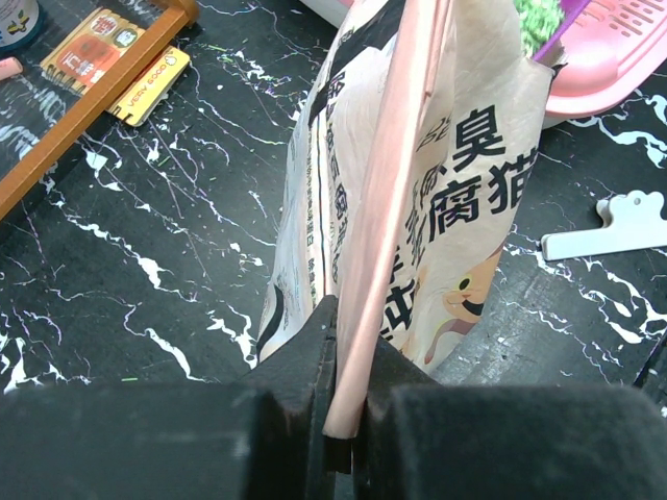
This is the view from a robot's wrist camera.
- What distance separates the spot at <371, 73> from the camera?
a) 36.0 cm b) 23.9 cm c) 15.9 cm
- c
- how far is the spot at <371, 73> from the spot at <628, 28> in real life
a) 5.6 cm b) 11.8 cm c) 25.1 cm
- c
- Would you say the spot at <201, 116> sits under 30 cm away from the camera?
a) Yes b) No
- b
